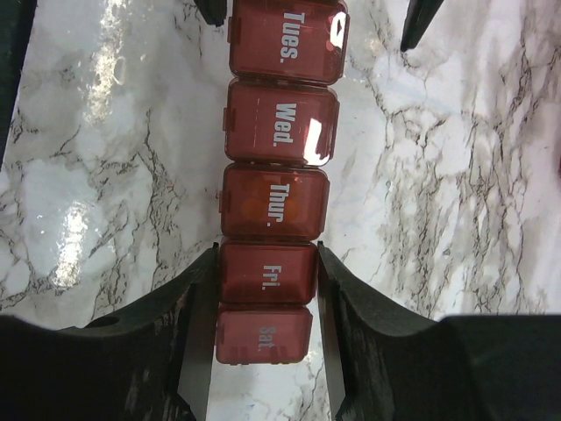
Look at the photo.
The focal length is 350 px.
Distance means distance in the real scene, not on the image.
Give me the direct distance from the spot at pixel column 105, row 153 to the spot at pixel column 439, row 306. approximately 24.0 cm
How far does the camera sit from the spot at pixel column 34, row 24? approximately 16.6 cm
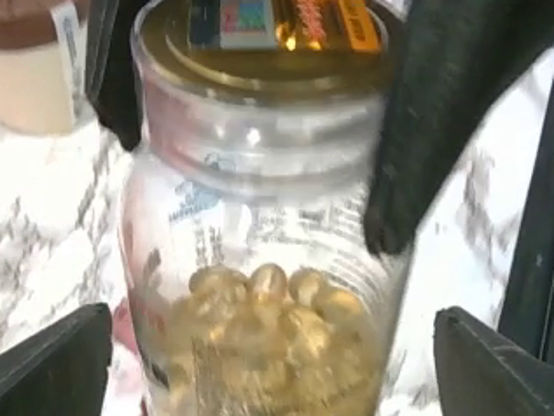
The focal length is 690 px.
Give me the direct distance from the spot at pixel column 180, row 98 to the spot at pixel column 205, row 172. approximately 1.1 cm
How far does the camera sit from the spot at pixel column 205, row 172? approximately 9.2 cm
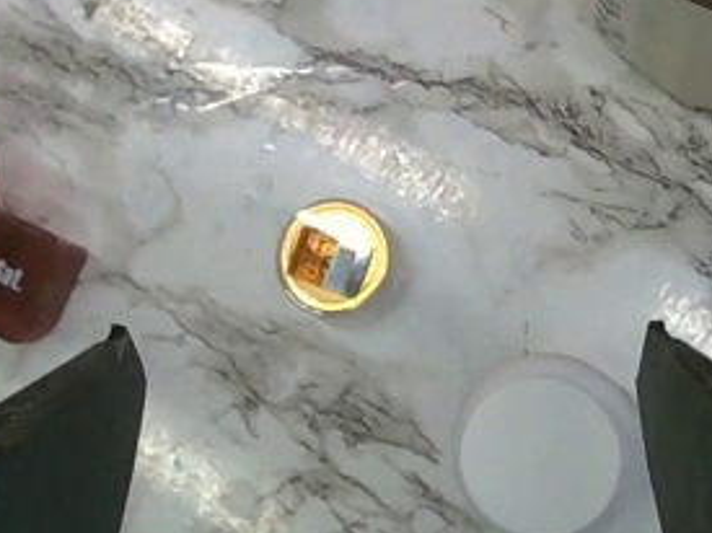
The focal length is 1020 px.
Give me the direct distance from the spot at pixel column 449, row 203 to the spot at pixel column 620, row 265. approximately 6.1 cm
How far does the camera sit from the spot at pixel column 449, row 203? approximately 34.3 cm
